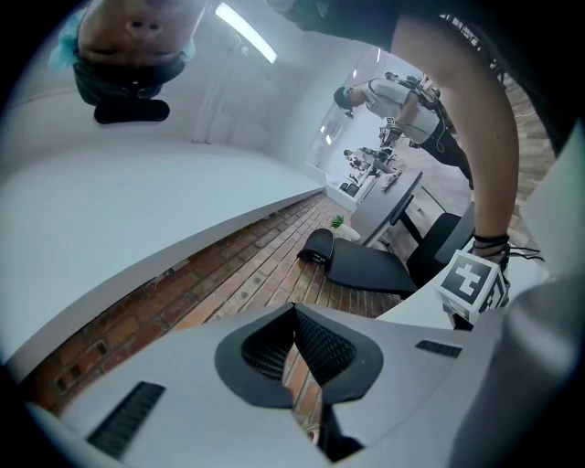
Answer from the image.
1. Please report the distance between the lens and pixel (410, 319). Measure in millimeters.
294
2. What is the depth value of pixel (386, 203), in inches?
39.6
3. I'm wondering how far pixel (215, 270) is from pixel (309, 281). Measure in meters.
0.430
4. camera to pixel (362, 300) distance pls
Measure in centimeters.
72.2
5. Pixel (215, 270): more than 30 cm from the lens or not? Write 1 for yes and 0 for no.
1
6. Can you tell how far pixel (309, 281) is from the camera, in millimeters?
660
